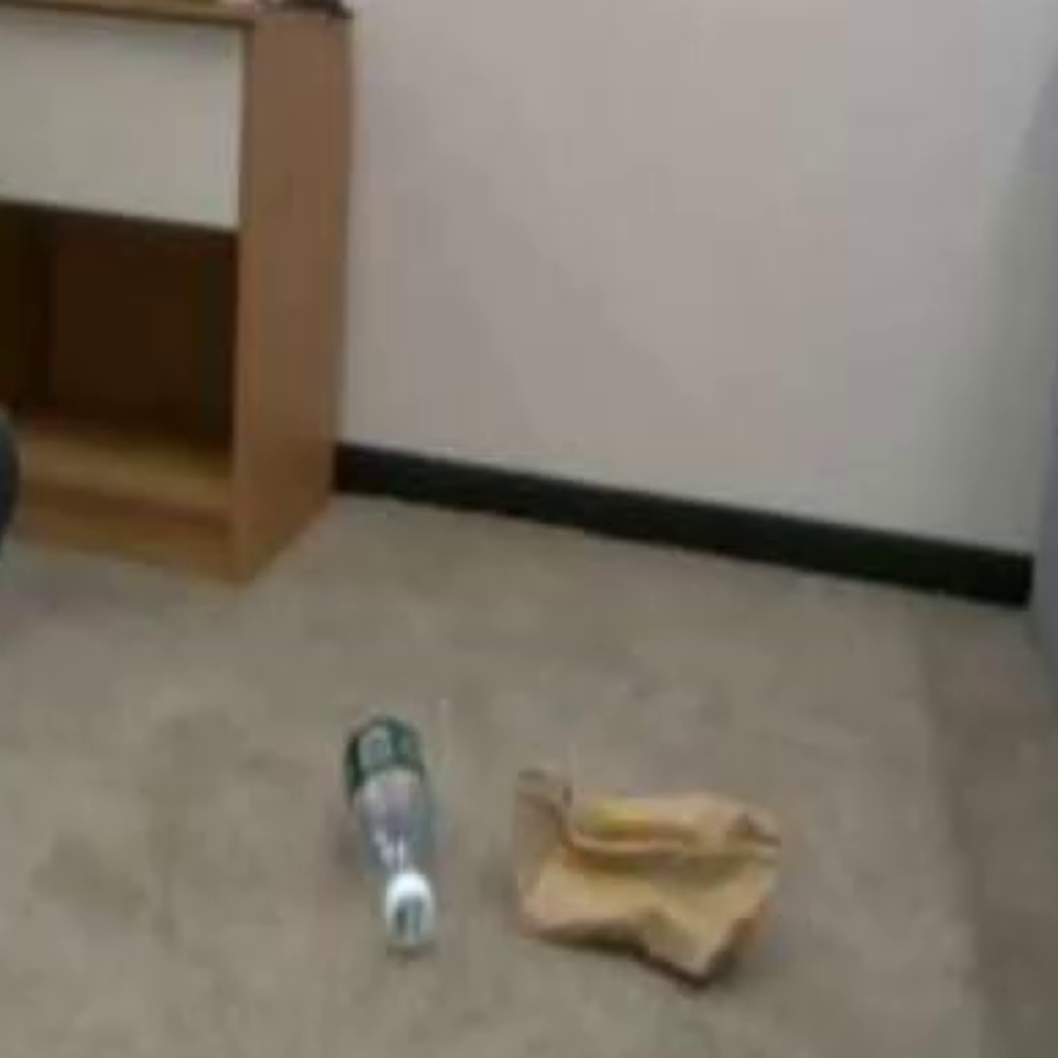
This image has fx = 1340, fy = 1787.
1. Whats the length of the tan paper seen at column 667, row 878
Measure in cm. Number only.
16.6
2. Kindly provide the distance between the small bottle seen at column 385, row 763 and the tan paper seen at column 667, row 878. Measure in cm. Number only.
20.1
